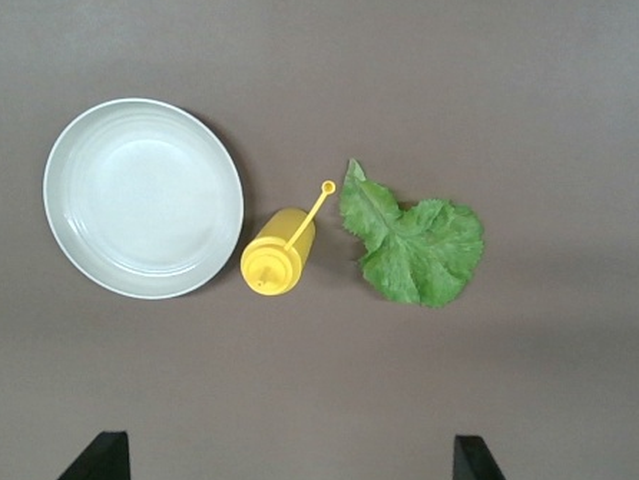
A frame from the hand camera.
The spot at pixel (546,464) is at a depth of 60.3 centimeters.
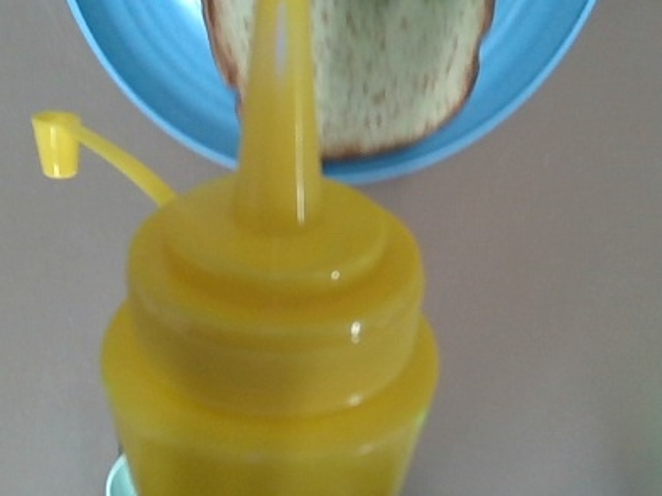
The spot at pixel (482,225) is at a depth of 35.2 centimeters.
